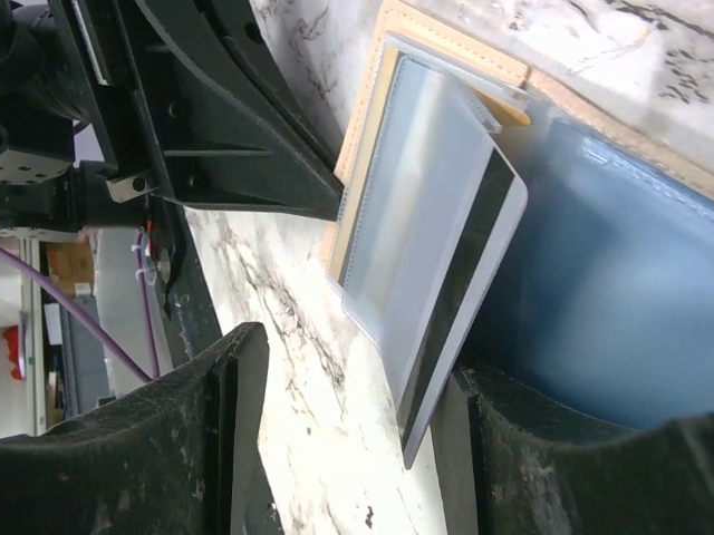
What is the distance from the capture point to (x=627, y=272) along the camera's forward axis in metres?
0.105

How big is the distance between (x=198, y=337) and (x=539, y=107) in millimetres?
330

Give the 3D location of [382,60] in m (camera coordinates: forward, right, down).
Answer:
(0.148, 0.008, -0.063)

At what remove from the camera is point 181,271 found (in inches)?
16.43

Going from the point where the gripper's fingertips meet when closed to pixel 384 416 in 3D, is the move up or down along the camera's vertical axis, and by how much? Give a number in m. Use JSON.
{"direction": "down", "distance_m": 0.037}

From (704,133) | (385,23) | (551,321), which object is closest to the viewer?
(704,133)

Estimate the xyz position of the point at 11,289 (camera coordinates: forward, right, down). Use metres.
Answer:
(2.279, -1.636, 0.103)

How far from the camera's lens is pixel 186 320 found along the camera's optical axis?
16.00 inches

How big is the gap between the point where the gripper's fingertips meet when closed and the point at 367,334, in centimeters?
2.9

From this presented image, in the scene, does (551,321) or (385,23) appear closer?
(551,321)

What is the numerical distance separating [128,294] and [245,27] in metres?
0.540

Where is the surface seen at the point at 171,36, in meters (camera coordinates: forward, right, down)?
(0.168, -0.065, -0.080)

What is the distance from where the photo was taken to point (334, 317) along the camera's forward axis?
0.209 meters

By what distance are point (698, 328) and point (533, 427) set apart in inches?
1.95

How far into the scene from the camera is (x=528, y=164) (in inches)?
4.83

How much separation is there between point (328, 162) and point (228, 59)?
0.172ft

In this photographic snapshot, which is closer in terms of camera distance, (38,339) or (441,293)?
(441,293)

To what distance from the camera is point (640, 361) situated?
103 millimetres

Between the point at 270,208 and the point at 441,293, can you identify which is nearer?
the point at 441,293

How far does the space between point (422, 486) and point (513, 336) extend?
70 mm

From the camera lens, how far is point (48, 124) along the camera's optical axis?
27.5cm

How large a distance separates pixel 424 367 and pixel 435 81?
0.254ft

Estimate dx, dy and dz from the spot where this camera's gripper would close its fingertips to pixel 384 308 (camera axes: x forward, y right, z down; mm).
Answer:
(14, 14, -6)

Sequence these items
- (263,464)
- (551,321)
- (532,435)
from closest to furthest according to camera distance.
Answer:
1. (532,435)
2. (551,321)
3. (263,464)

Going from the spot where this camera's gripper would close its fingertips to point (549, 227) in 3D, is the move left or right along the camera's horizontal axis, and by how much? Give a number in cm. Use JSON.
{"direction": "right", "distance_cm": 5.2}

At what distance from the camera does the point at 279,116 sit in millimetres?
179

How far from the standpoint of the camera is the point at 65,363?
209.6 cm
